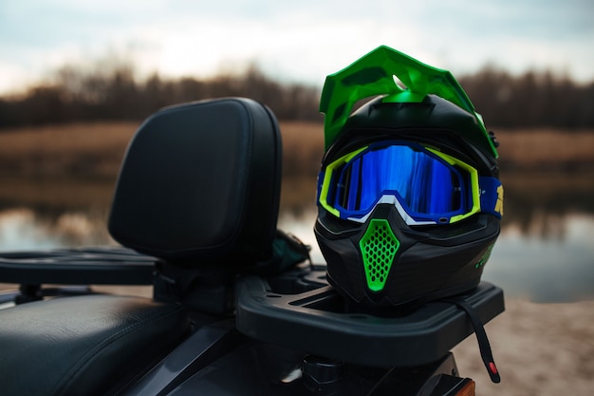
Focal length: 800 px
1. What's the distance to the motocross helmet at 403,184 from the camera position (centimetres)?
94.0 cm
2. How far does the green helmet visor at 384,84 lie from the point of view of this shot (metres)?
0.982 m
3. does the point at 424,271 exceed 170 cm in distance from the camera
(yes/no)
no
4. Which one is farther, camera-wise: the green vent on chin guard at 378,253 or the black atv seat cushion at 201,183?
the black atv seat cushion
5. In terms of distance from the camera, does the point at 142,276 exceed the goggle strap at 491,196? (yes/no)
yes
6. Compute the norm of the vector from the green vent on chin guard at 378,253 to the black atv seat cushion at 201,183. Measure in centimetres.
33.2 cm
